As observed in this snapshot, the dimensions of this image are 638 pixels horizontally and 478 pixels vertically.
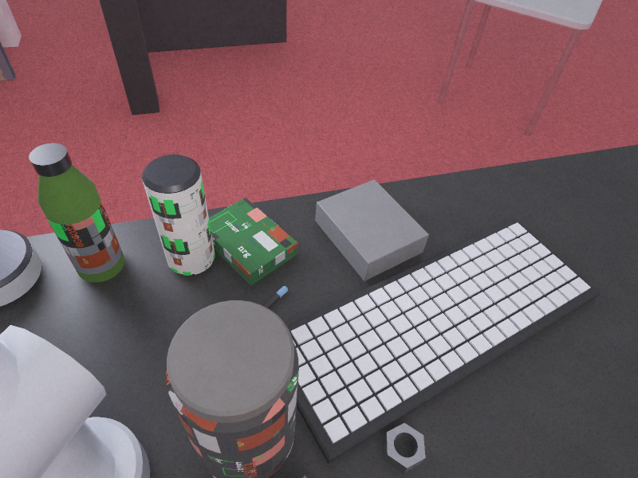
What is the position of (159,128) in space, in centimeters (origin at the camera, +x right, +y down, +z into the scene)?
(-60.6, -42.1, 176.4)

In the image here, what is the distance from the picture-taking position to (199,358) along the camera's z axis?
0.946ft

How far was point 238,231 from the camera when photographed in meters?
0.533

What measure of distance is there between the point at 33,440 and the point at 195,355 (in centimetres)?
9.2

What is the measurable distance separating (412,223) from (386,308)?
115 millimetres

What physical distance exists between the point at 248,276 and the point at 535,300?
1.028ft

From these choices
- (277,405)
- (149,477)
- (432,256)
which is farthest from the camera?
(432,256)

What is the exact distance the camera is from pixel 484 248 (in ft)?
1.789

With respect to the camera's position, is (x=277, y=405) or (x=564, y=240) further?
(x=564, y=240)

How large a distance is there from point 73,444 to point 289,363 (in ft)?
0.457

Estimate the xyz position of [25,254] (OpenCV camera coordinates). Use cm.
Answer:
(-30.3, 1.6, 47.7)

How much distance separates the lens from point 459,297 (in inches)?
19.58

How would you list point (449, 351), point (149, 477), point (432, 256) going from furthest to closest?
point (432, 256), point (449, 351), point (149, 477)

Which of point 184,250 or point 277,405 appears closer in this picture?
point 277,405

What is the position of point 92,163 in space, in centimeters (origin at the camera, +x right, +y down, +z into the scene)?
(-79.0, -26.2, 161.3)

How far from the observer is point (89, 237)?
453mm

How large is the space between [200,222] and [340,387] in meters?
0.209

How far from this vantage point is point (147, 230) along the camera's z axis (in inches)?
21.80

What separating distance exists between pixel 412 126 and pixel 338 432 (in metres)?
1.645

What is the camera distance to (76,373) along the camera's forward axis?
255 millimetres

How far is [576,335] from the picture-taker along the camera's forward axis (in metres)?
0.495

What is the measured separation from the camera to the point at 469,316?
48.5 centimetres

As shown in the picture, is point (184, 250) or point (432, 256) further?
point (432, 256)
